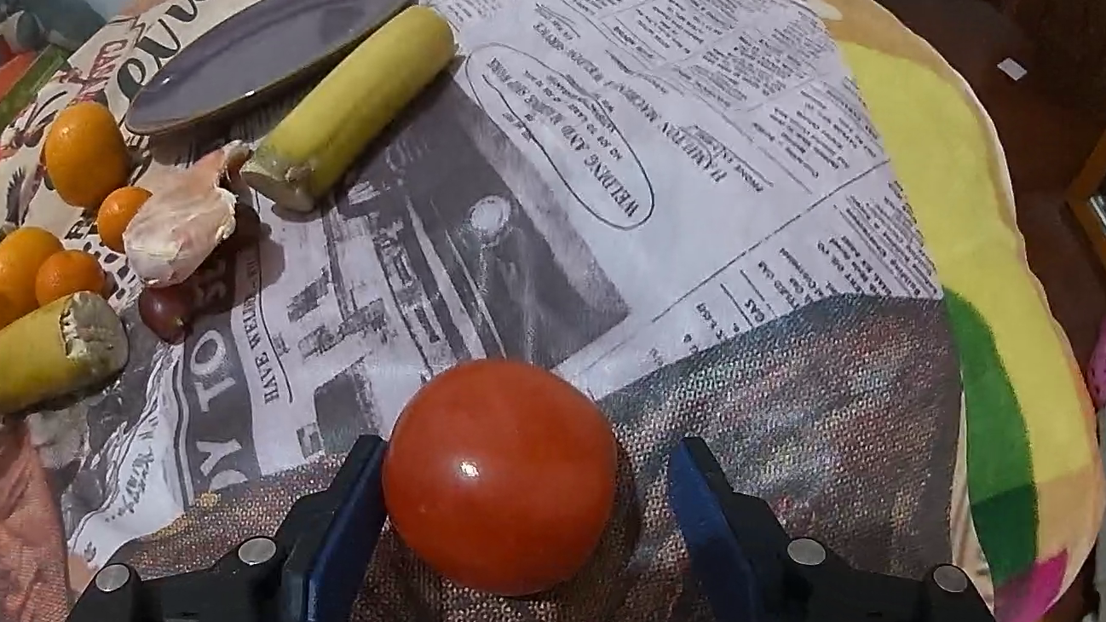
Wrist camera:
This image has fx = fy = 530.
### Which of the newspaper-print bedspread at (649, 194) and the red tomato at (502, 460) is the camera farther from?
The newspaper-print bedspread

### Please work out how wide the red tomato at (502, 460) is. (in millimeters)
Around 44 mm

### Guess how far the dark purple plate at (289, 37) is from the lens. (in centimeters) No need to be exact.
Around 28 cm

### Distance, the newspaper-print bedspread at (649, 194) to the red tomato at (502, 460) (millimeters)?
Around 97 mm

